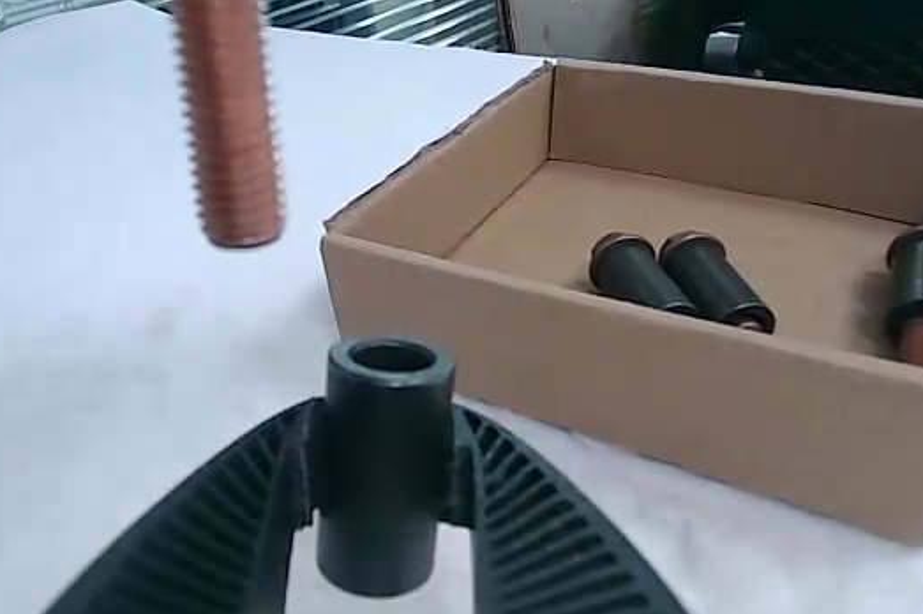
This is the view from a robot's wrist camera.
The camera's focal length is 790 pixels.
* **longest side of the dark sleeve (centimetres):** 4
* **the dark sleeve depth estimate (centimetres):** 12
